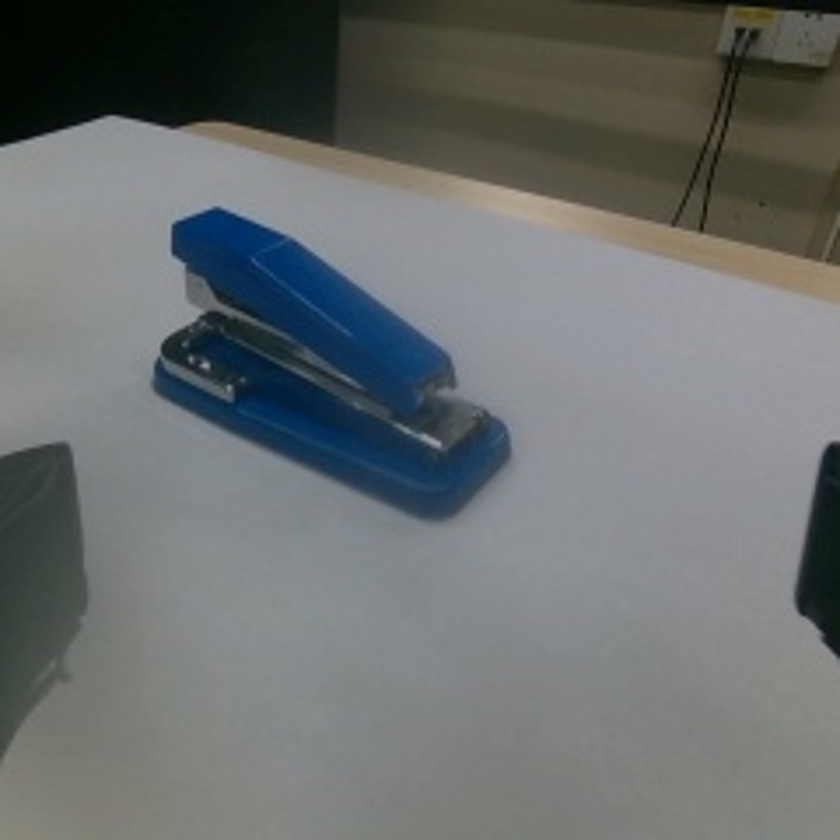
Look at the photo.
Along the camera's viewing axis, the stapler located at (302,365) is 259mm out.
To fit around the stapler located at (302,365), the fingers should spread 59mm.
